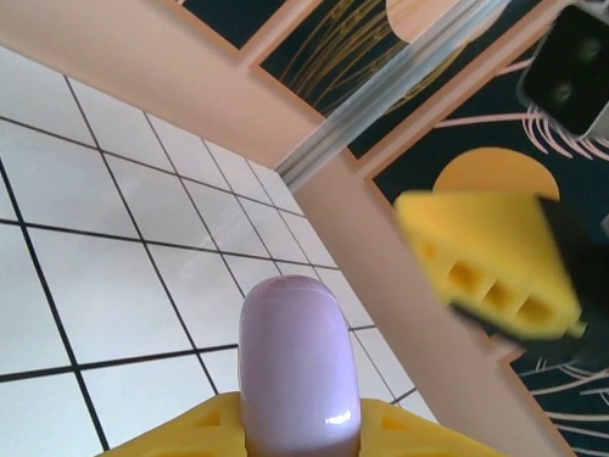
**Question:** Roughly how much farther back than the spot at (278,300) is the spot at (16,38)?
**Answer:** 0.347 m.

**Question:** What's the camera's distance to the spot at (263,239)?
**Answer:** 0.573 m.

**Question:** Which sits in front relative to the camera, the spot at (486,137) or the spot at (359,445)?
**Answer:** The spot at (359,445).

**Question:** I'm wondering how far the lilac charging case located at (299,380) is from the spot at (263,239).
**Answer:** 0.502 m.

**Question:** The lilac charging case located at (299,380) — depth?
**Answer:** 0.074 m.

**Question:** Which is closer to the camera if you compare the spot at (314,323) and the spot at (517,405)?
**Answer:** The spot at (314,323).

